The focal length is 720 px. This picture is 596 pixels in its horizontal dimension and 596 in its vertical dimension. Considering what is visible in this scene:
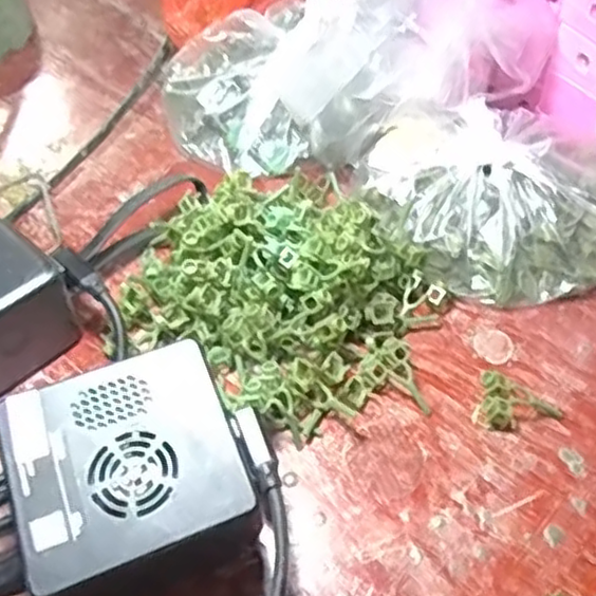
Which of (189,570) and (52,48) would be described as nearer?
(189,570)

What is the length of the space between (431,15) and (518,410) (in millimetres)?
207

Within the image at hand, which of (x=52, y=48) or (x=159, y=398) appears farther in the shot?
(x=52, y=48)

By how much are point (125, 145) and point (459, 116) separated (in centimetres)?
20.9

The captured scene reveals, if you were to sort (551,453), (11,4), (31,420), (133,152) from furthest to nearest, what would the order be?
1. (11,4)
2. (133,152)
3. (551,453)
4. (31,420)

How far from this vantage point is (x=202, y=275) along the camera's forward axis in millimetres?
341

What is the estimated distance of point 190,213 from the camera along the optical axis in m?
0.36

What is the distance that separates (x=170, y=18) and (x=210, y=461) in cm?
36.2

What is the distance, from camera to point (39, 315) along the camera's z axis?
327 mm

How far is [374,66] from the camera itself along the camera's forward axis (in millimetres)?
367

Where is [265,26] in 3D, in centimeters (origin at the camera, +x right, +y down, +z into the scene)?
(-1.9, -16.4, 42.9)

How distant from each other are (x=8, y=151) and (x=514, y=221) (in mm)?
307

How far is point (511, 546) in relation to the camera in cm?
28.5

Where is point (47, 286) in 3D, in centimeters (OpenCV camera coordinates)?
(-10.8, -0.5, 32.0)

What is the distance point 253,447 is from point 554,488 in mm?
128

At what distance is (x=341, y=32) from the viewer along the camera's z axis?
35.7 centimetres

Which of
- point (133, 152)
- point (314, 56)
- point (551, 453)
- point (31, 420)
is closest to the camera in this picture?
point (31, 420)

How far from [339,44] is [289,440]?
7.65 inches

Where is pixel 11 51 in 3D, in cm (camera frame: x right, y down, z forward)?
(-20.0, -17.3, 51.0)

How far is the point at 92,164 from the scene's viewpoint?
1.460ft

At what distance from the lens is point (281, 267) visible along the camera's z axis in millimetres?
339

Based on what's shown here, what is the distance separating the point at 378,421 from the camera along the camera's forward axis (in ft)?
1.06

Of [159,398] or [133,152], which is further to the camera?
[133,152]
